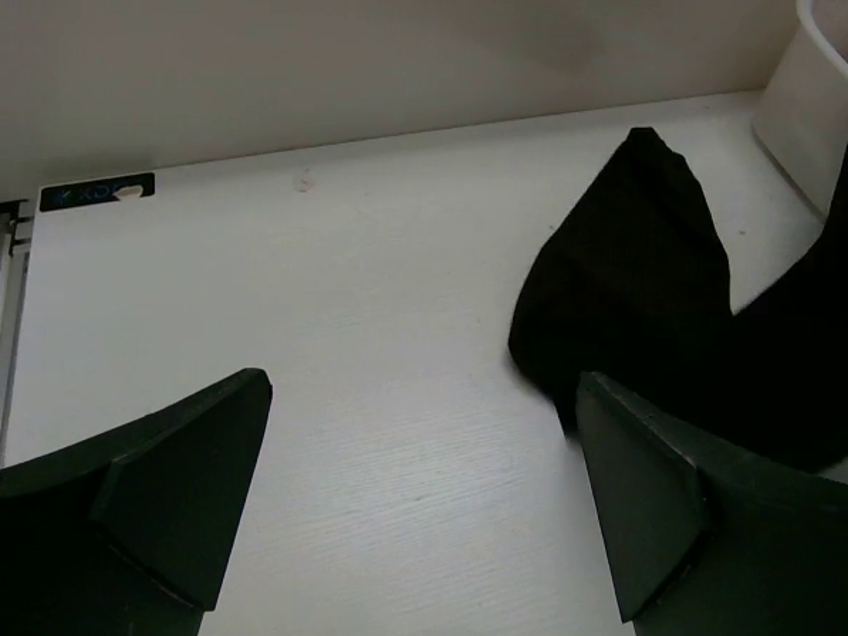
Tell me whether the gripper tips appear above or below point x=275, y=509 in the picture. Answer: above
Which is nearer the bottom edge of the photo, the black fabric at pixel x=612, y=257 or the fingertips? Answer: the fingertips
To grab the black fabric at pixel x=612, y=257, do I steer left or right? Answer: right
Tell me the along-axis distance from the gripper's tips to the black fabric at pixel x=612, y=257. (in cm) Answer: 30.8 centimetres
